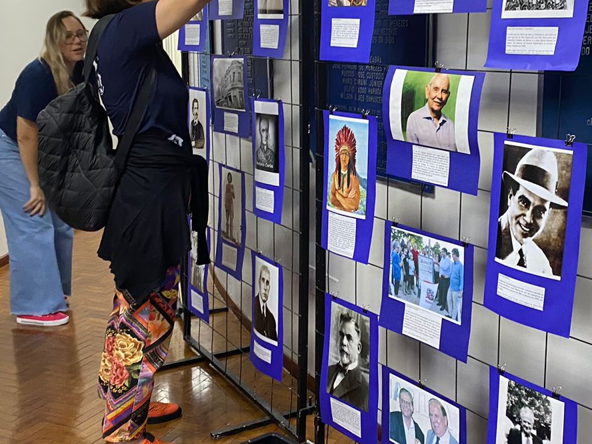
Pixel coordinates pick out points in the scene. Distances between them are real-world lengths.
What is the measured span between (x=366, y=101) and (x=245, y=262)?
4.65 ft

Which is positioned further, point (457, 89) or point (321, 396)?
point (321, 396)

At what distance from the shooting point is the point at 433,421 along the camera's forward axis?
7.00ft

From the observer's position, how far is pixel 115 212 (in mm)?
2676

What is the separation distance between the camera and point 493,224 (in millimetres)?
1789

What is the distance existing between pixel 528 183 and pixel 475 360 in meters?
0.91

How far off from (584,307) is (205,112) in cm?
195

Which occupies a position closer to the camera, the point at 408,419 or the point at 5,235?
the point at 408,419

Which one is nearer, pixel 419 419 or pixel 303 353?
pixel 419 419

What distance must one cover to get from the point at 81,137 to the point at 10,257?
6.76 ft

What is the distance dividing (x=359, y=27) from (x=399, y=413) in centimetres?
111

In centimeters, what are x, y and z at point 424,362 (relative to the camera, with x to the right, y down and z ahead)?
(44, 48, 266)

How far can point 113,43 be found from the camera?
8.18 ft

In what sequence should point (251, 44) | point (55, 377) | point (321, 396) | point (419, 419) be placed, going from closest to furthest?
1. point (419, 419)
2. point (321, 396)
3. point (251, 44)
4. point (55, 377)

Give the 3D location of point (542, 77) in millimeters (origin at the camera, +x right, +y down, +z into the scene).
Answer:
(653, -383, 1981)

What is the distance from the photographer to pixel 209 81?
342 centimetres

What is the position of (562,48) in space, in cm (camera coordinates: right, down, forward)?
(55, -36, 154)

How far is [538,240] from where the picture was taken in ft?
5.48

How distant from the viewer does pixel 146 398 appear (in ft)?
9.48

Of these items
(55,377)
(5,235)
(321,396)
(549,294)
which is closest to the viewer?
(549,294)

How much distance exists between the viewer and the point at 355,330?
2434 mm

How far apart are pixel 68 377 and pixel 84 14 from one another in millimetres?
1760

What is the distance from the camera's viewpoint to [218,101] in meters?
3.31
